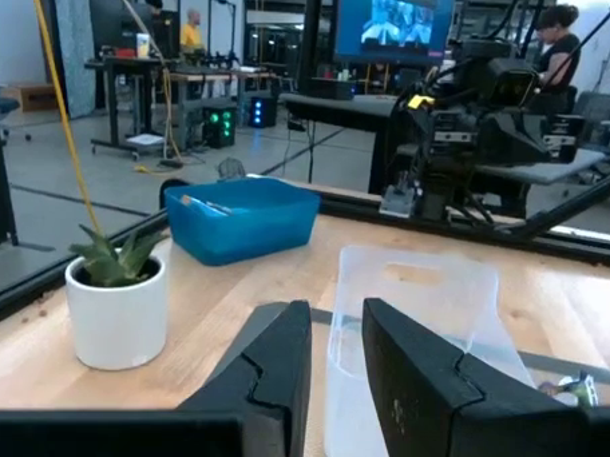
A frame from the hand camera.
Prompt: Verify: pixel [131, 297] has smaller depth from the camera than pixel [205, 96]. Format: JSON
Response: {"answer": true}

Prompt: Along the viewing direction, how far away is pixel [96, 135]? (in centimeters) Format: JSON
Response: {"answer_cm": 390.7}

Prompt: Check: pixel [391, 362] nearer than 12 cm to camera? Format: JSON
Response: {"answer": true}

Prompt: What's the camera's distance to pixel [134, 281]? (in centimeters) Format: JSON
Response: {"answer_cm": 34.5}

